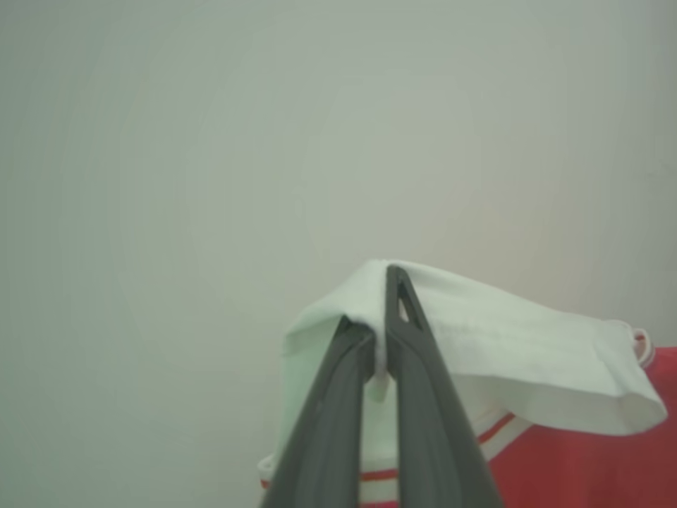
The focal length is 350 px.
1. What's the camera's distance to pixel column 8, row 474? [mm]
299 millimetres
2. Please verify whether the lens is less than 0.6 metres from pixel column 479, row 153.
Yes
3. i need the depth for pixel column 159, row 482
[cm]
32.8 centimetres
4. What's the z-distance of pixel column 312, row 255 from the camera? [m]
0.347 metres
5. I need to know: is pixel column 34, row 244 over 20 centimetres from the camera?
Yes
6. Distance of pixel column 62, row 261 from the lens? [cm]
31.2 centimetres
